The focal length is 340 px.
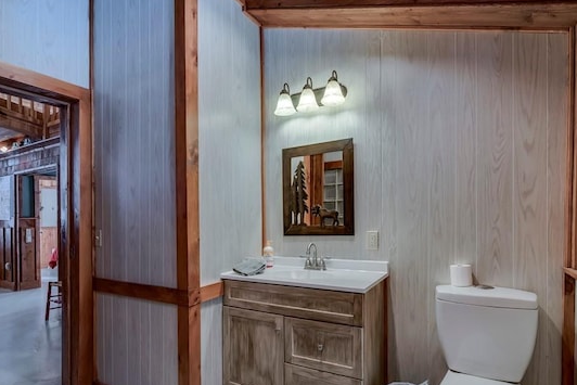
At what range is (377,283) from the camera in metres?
2.07

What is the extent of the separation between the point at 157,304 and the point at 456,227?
195 cm

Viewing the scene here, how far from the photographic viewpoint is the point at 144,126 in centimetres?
228

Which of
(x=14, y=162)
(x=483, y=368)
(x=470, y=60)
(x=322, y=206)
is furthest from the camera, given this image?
(x=14, y=162)

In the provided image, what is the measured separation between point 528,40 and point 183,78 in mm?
1997

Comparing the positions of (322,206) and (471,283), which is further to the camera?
(322,206)

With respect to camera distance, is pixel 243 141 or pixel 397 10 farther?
pixel 243 141

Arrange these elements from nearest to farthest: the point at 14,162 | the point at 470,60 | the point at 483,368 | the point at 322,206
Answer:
the point at 483,368, the point at 470,60, the point at 322,206, the point at 14,162

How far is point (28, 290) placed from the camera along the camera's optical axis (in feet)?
19.9

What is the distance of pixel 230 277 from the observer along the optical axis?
2.22 meters

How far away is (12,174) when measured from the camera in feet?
20.2

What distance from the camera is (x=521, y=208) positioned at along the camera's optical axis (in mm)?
1943

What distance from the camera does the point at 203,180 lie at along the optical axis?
215 cm

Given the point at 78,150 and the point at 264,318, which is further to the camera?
the point at 78,150

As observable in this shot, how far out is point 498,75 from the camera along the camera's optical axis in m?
2.02

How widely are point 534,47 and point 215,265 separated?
90.0 inches

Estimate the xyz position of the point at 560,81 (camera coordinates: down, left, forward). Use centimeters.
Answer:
(-60, -148, 189)

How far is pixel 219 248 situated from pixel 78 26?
2.01 meters

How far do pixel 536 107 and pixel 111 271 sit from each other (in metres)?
2.93

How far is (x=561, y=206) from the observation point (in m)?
1.87

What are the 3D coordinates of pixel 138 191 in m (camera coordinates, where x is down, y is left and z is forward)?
(0.00, 1.03, 2.29)

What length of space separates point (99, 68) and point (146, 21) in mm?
598

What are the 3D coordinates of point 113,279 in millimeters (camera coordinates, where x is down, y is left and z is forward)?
(631, 1271, 2407)
